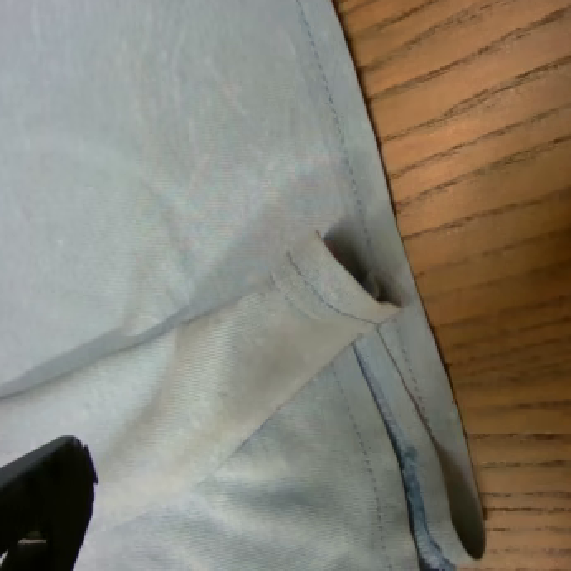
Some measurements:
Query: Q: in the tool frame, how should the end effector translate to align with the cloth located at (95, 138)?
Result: 0.084 meters to the left, 0.037 meters up
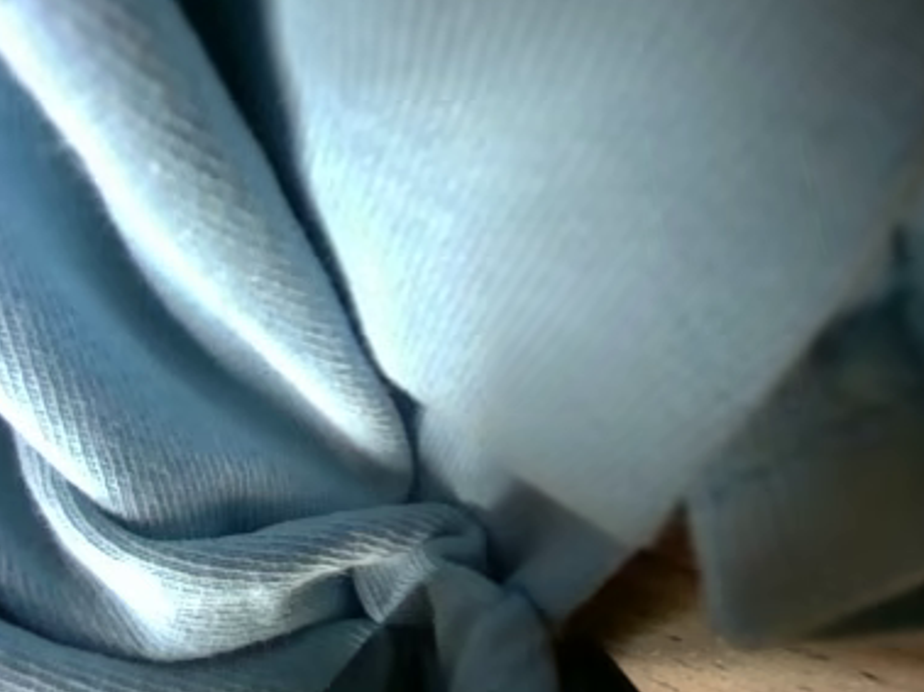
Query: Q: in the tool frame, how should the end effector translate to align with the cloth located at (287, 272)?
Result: 0.017 meters to the left, 0.050 meters up
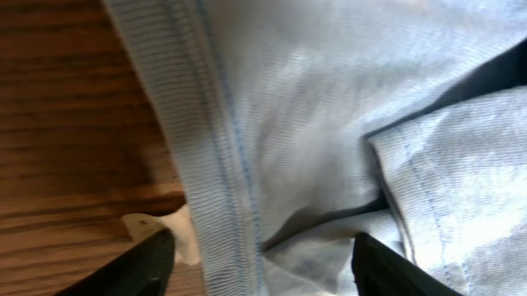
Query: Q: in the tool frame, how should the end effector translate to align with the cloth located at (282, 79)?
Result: 0.006 meters to the right, 0.057 meters up
